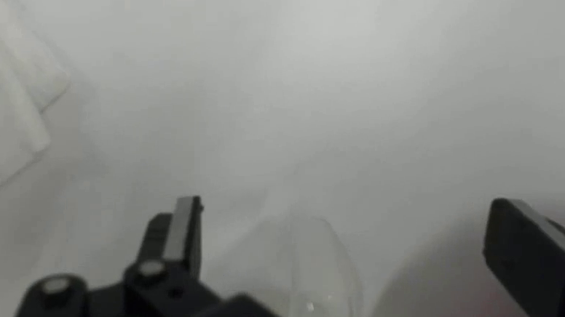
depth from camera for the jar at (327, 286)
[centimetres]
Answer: 28.0 cm
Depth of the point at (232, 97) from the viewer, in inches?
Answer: 10.3 in
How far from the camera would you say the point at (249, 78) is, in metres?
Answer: 0.262 m
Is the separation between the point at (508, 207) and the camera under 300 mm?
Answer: yes
